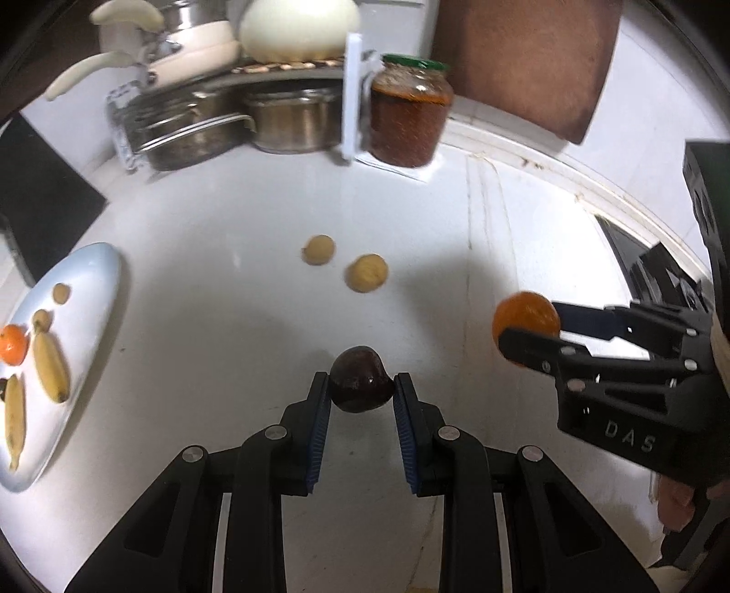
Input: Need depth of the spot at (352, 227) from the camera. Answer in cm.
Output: The camera's distance to the spot at (352, 227) comes out to 24.7 centimetres.
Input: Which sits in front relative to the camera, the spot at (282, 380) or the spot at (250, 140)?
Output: For the spot at (282, 380) versus the spot at (250, 140), closer to the camera is the spot at (282, 380).
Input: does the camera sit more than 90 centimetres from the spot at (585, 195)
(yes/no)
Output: no
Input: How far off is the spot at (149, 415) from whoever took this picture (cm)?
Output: Relative to the camera, the spot at (149, 415) sits at a depth of 13.7 centimetres.
